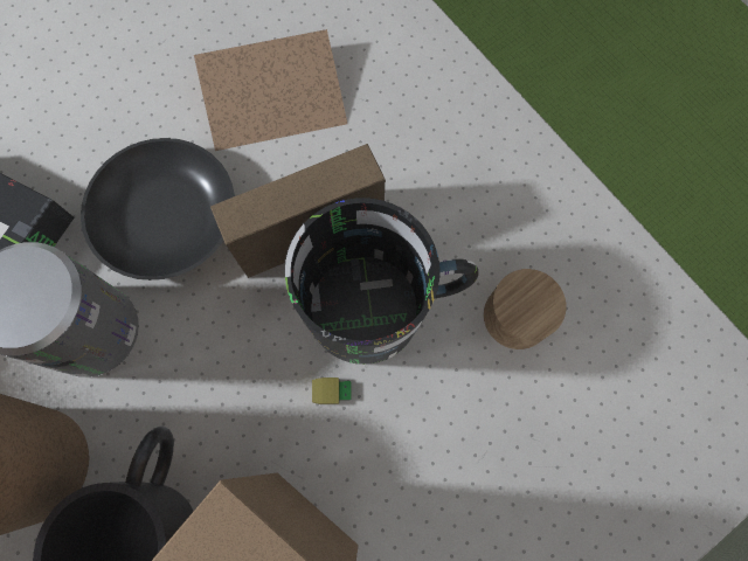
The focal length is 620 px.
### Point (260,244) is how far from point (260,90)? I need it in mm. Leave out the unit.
165

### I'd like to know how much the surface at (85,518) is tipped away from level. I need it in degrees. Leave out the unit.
88

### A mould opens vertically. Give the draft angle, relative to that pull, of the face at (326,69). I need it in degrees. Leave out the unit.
73

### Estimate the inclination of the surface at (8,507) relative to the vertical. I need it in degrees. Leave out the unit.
3

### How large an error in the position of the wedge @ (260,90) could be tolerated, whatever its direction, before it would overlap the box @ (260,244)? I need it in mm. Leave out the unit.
66

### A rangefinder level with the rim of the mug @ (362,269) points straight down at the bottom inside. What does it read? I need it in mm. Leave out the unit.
100

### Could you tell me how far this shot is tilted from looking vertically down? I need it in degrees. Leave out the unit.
16

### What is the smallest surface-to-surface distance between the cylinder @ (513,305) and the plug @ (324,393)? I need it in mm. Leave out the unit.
116

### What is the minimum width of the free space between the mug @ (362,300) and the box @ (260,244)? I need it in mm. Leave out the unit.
13

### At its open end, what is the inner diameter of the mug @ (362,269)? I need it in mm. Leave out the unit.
92

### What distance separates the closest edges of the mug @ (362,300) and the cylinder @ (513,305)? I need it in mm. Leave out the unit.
18

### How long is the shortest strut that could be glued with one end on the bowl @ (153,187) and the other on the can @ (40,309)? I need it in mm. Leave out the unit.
10

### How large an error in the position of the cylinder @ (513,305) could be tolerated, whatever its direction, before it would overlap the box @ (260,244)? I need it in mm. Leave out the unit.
107

